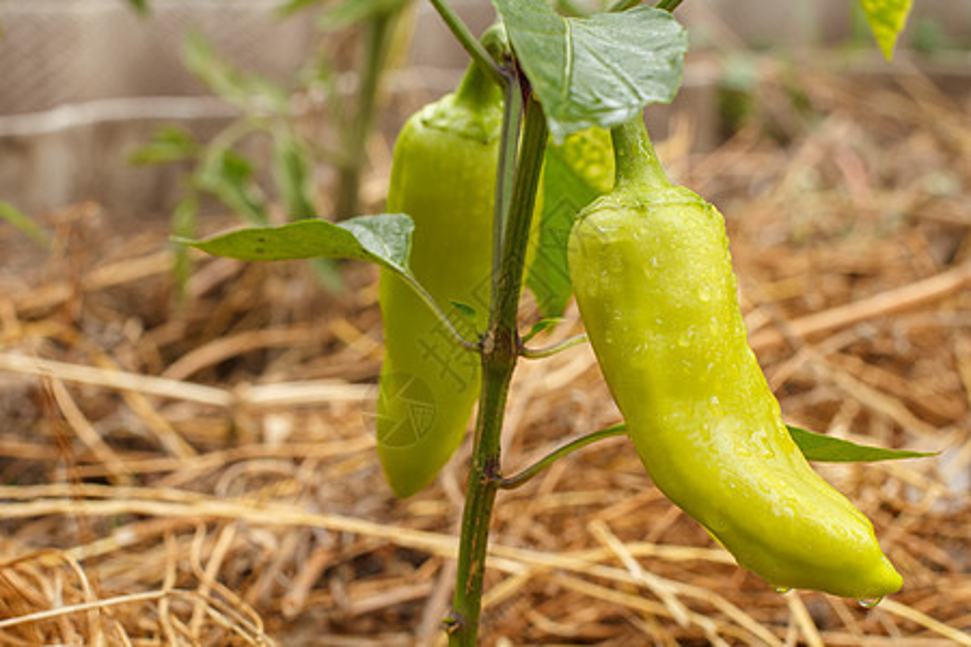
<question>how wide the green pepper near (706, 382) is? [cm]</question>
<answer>3.5cm</answer>
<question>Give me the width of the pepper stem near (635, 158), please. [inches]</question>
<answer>0.4in</answer>
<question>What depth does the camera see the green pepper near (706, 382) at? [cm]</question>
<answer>39.9cm</answer>
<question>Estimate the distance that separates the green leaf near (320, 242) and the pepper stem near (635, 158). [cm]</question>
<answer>8.5cm</answer>
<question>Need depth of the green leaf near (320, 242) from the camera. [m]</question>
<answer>0.421m</answer>
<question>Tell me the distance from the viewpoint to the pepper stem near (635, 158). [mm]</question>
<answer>404mm</answer>
